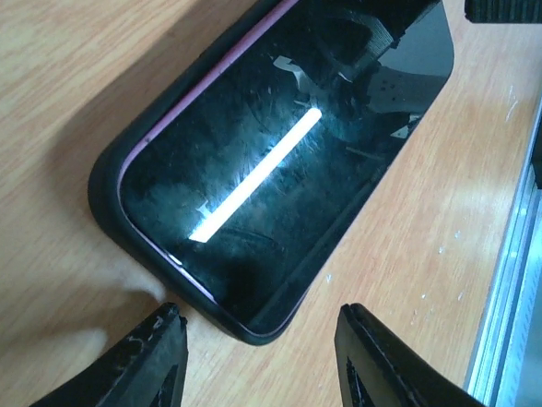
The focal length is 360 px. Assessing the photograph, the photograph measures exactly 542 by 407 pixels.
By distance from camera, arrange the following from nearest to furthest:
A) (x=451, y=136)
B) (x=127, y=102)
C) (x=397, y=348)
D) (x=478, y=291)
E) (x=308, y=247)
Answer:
1. (x=397, y=348)
2. (x=127, y=102)
3. (x=308, y=247)
4. (x=451, y=136)
5. (x=478, y=291)

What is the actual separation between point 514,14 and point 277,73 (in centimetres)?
9.9

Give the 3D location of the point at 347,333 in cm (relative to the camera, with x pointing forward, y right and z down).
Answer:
(8.6, 1.8, 3.0)

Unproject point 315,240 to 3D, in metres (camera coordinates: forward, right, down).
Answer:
(0.119, 0.014, 0.012)

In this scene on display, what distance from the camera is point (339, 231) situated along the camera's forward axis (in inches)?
4.98

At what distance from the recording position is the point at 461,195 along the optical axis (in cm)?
26.0

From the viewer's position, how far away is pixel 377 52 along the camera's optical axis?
135mm

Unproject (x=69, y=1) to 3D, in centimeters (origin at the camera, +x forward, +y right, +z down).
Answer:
(7.8, -4.5, -4.6)

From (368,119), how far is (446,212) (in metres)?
0.139

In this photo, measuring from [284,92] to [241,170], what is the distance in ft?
0.090

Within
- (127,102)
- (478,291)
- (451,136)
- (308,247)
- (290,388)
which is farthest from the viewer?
(478,291)

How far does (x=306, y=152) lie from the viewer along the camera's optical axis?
0.371ft

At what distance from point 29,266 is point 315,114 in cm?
8.7

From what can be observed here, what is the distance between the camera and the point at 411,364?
0.062 m

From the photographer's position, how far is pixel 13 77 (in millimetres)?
72

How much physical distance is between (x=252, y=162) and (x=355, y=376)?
5.8cm

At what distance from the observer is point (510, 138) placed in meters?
0.348

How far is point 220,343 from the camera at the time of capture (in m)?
0.113

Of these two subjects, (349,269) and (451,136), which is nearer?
(349,269)

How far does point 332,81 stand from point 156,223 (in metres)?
0.074

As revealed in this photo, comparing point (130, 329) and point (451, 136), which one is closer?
point (130, 329)

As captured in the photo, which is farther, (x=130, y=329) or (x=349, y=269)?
(x=349, y=269)

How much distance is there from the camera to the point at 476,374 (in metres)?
0.298
